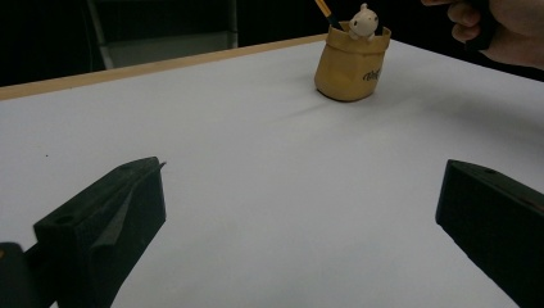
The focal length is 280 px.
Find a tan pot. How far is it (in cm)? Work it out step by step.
Position in the image: (348, 72)
Edges: (322, 52), (379, 69)
Size in the image = sqrt((379 - 322)^2 + (69 - 52)^2) = 59 px
Real size ≈ 7.2 cm
Distance = focal length * real size / size in the image = 280 * 7.2 / 59 = 34.2 cm
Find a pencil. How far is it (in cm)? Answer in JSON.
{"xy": [332, 18], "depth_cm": 31.3}
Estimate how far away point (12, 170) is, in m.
0.217
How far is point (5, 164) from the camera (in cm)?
22.2
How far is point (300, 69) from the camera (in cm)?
43.0
